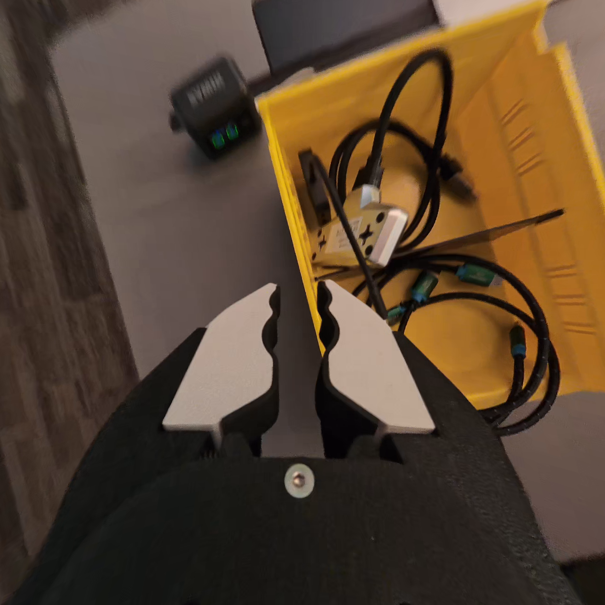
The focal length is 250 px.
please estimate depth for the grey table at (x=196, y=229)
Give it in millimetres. 312 millimeters.
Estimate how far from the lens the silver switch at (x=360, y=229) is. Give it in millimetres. 182 millimeters.
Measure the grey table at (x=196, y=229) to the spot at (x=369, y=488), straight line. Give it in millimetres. 325 millimeters.
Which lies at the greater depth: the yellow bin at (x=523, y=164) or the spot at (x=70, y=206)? The spot at (x=70, y=206).
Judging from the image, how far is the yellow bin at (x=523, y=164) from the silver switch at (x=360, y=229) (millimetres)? 163 millimeters.
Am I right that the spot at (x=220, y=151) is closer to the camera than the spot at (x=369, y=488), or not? No.
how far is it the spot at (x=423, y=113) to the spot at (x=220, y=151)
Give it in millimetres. 220 millimeters.
